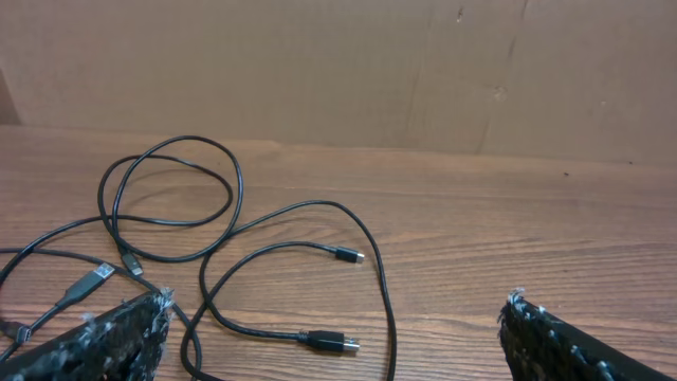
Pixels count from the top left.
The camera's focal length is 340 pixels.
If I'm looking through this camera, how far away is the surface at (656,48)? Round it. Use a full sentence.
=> The estimated depth of the surface at (656,48) from the camera is 22 inches.
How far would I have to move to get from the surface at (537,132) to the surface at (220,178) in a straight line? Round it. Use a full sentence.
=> The surface at (220,178) lies at a distance from the surface at (537,132) of about 22 inches.
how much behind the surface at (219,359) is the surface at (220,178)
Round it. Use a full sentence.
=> Relative to the surface at (219,359), the surface at (220,178) is further back by 9 inches.
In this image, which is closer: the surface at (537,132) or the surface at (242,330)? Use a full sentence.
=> In the comparison between the surface at (537,132) and the surface at (242,330), the closer to the camera is the surface at (242,330).
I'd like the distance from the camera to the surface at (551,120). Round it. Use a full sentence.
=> The surface at (551,120) is at a depth of 24 inches.
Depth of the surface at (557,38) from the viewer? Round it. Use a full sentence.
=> The depth of the surface at (557,38) is 21 inches.
